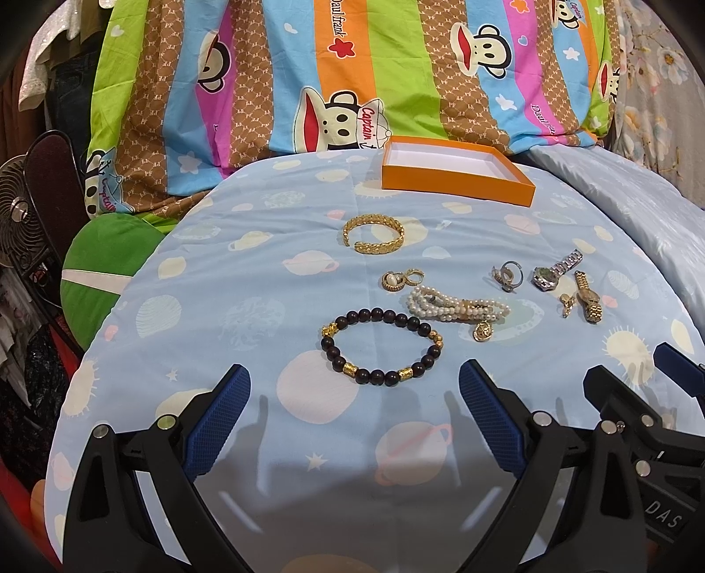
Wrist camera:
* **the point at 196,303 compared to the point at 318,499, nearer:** the point at 318,499
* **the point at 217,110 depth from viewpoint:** 51.3 cm
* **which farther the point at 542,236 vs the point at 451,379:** the point at 542,236
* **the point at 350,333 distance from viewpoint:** 17.0 cm
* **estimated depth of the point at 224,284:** 20.8 cm
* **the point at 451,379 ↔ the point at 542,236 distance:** 21.4 cm
